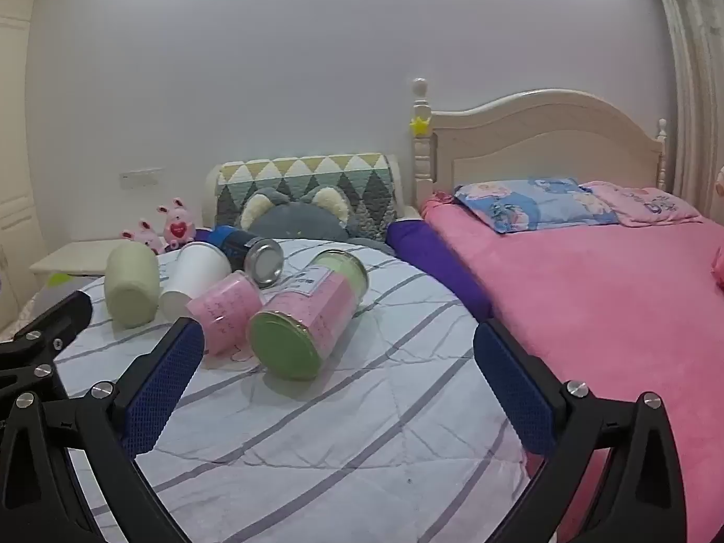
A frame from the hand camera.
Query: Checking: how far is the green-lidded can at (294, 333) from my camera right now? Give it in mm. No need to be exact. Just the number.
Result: 220
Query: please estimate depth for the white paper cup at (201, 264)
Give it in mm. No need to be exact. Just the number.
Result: 338
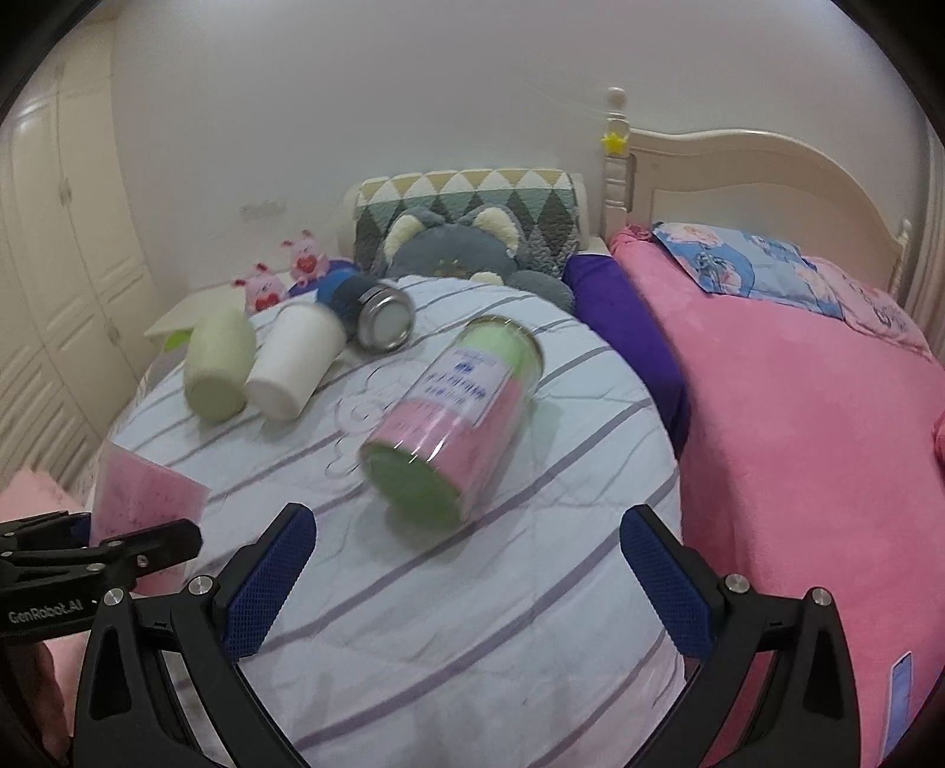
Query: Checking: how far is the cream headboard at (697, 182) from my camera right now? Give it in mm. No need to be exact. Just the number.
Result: 838
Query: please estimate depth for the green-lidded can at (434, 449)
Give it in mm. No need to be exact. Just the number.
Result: 165
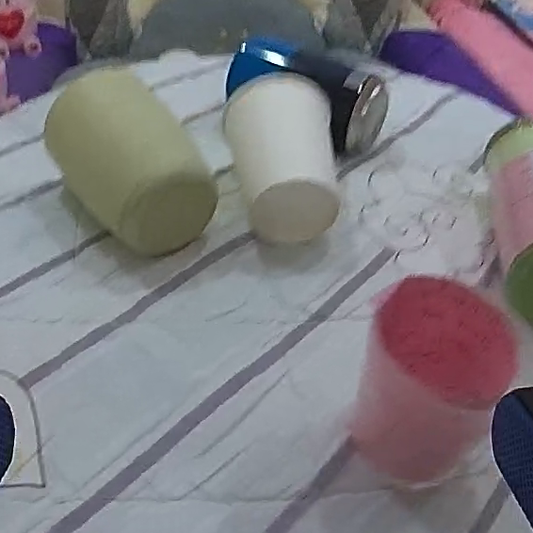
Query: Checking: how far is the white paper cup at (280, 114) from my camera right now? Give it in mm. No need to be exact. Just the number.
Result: 342
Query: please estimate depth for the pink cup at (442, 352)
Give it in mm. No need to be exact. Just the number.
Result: 207
